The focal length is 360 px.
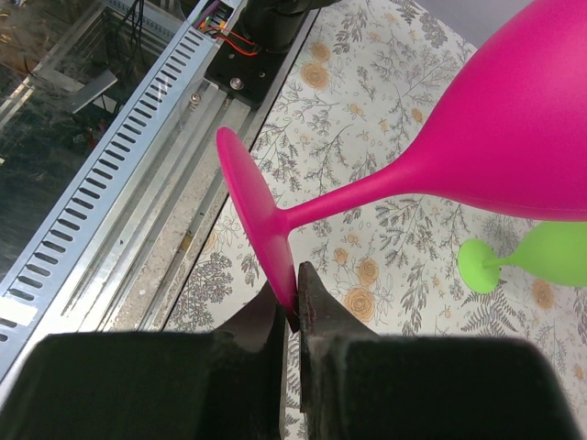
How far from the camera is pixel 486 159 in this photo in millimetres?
102

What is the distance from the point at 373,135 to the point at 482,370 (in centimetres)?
46.7

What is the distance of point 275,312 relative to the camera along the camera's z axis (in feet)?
0.301

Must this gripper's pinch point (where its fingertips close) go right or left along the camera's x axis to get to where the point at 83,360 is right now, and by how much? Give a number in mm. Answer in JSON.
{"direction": "left", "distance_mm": 19}

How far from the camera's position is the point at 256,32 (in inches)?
15.91

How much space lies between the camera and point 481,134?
3.92 inches

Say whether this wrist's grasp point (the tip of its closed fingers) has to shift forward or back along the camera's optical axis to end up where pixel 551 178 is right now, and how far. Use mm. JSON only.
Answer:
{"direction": "back", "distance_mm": 52}

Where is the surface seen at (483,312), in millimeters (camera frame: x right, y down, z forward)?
(246, 116, 469)

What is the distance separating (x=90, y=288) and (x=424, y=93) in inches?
19.59

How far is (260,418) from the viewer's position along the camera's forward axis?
0.055 metres

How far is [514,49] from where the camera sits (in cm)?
9.3

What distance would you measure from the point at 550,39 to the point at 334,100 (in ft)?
1.288

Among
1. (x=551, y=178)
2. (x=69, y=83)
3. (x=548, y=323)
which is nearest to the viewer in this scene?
(x=551, y=178)

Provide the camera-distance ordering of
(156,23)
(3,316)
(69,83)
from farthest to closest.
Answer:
(156,23), (69,83), (3,316)

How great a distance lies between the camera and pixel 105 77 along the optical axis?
0.357 metres

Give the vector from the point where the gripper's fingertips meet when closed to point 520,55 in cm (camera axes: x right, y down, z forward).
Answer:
(5.8, -6.2, -5.8)

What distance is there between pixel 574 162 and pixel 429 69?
52.6 centimetres

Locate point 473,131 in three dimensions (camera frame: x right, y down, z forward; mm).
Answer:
(50, -26, 101)

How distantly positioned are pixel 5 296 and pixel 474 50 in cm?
72.2

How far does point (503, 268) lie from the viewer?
1.650 ft

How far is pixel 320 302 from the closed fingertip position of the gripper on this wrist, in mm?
51

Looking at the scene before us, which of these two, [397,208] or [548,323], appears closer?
[397,208]

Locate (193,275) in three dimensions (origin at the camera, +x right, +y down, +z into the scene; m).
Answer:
(-0.098, 0.049, 0.342)

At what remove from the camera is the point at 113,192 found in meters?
0.332

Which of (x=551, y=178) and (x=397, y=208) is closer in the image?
(x=551, y=178)

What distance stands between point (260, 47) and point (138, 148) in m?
0.188
